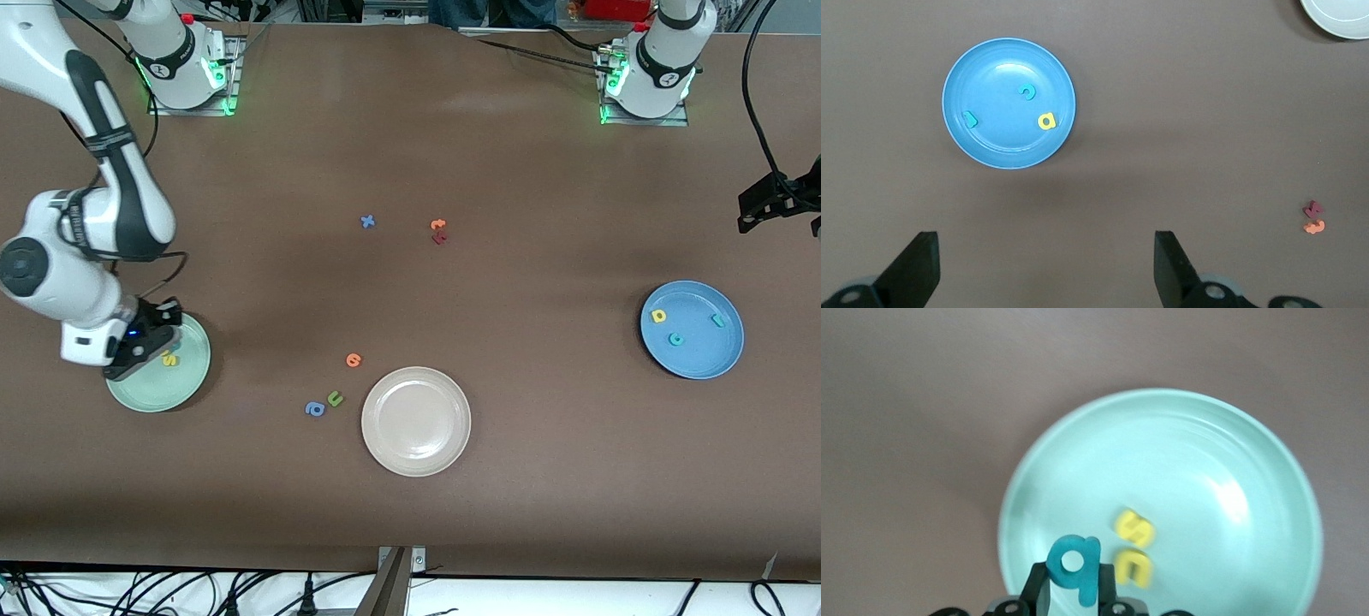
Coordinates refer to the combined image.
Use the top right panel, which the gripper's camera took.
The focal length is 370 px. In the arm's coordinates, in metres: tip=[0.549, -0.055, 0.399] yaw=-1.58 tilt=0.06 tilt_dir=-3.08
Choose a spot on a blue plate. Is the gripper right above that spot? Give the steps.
Blue plate: at (994, 147)
Going straight down, the gripper lands at: (1063, 103)
Error right in the picture ≈ -0.108 m
Error up in the picture ≈ -0.068 m
Picture right, in the arm's axes = (cos(yaw), sin(yaw)) = (cos(-1.58), sin(-1.58)) = (-0.009, -1.000)
Picture up, in the arm's axes = (-sin(yaw), cos(yaw)) = (1.000, -0.009)
Move = error right × picture right + error up × picture up = -0.108 × (-0.009, -1.000) + (-0.068) × (1.000, -0.009) = (-0.067, 0.109) m
Target = tip + move = (0.549, -0.055) + (-0.067, 0.109) = (0.482, 0.054) m
Distance to move = √((-0.067)² + 0.109²) = 0.128 m
Lined up (within 0.02 m)? 0.128 ≥ 0.02, so no
